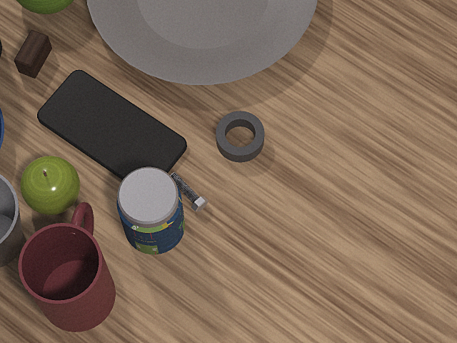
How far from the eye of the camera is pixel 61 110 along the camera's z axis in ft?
3.569

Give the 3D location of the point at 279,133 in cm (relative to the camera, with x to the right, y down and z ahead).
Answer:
(5.4, -4.0, 108.5)

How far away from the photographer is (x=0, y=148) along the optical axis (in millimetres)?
1050

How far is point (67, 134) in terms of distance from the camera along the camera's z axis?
3.534 ft

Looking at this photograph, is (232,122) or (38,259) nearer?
(38,259)

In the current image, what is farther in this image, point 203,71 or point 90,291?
point 203,71

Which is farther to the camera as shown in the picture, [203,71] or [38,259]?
[203,71]

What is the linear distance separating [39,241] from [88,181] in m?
0.137

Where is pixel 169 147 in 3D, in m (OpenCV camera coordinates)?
(-0.062, -0.025, 1.071)

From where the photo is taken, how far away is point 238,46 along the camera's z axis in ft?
3.665

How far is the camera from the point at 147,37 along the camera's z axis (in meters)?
1.120

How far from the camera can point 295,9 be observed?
112.3 cm

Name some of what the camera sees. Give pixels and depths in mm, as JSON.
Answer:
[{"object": "bolt", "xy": [190, 193], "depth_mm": 1048}, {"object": "phone", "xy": [109, 127], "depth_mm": 1080}]

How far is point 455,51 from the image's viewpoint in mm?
1121

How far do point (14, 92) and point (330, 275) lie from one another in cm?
39.2

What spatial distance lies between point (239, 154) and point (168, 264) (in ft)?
0.439

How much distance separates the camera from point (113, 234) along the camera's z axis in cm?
104.4

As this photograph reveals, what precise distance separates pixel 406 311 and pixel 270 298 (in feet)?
0.445
